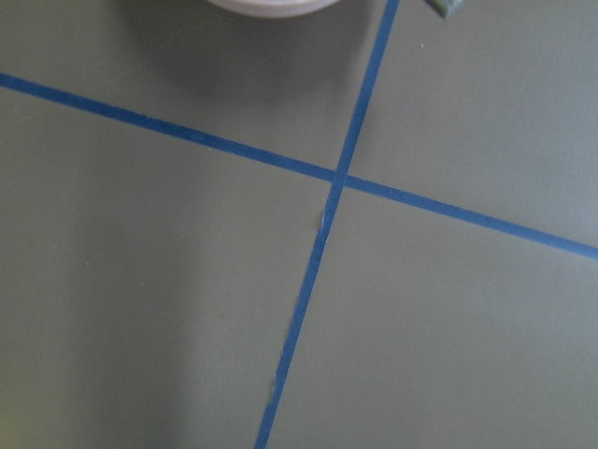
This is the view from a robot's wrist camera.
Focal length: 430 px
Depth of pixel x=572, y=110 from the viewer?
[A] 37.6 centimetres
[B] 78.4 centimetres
[A]
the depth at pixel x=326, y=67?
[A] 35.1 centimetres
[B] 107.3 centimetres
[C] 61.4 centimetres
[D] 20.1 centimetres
[A]
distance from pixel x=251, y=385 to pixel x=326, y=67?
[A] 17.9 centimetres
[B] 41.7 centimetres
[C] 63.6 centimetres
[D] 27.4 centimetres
[D]
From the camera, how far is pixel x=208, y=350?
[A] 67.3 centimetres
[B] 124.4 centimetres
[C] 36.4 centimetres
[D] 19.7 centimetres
[C]
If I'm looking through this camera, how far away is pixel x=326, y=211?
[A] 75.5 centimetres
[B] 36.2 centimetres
[B]
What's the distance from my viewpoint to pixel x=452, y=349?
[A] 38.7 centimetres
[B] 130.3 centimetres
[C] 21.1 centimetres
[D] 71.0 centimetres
[A]
